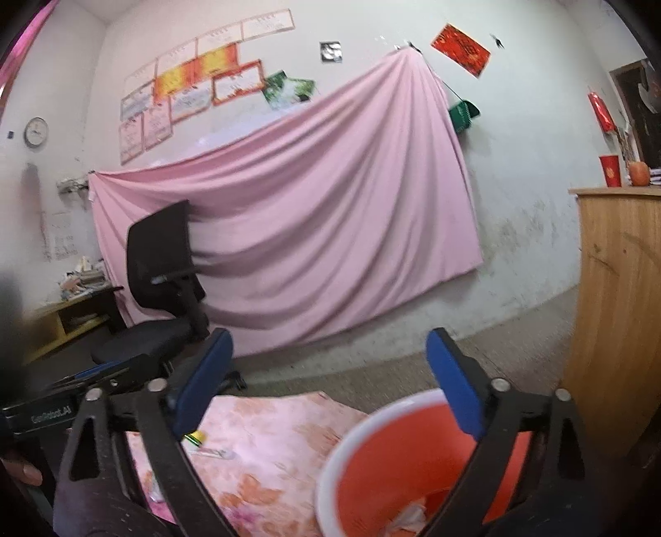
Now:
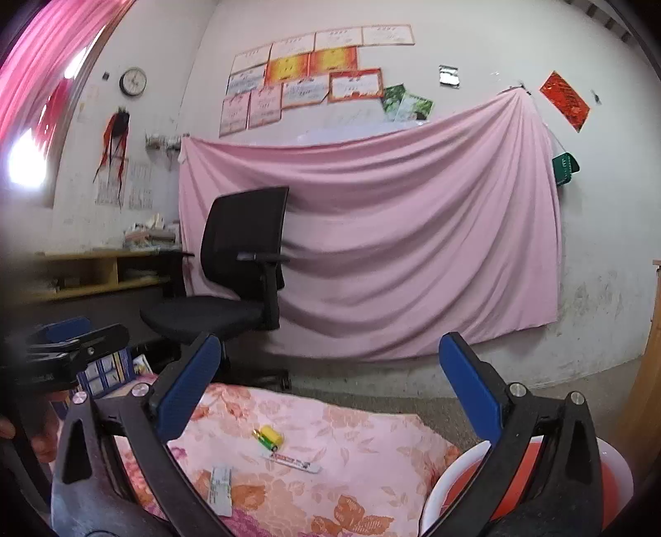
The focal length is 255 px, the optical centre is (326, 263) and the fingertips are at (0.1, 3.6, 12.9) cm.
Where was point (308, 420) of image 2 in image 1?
[223, 415]
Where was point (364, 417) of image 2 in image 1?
[268, 403]
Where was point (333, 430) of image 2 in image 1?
[242, 419]
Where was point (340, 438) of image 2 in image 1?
[247, 426]
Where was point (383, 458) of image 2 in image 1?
[280, 438]
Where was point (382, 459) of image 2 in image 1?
[280, 439]
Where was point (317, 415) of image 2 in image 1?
[228, 409]
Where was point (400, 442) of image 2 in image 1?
[297, 421]
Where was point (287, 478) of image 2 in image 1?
[208, 466]
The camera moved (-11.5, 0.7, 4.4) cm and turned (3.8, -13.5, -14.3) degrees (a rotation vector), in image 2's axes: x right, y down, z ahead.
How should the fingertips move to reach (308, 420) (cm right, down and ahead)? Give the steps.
In image 1: (223, 415)
Lens distortion: too large to triangulate
Depth by eye ≈ 30.1 cm
Right of the camera ≈ -2.4 cm
Down from the camera ≈ 21.6 cm
Offset = (right, down, depth) - fingertips = (-2.4, 21.6, 30.1) - (0.1, 3.6, 12.9) = (-2.5, 18.0, 17.2) cm
Would closing now pinch that exact spot? no
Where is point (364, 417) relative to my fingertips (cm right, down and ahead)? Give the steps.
In image 1: (268, 403)
Lens distortion: too large to triangulate
Depth by eye ≈ 30.9 cm
Right of the camera ≈ 5.4 cm
Down from the camera ≈ 21.9 cm
Offset = (right, down, depth) - fingertips = (5.4, 21.9, 30.9) - (0.1, 3.6, 12.9) = (5.3, 18.3, 18.0) cm
Would closing now pinch that exact spot? no
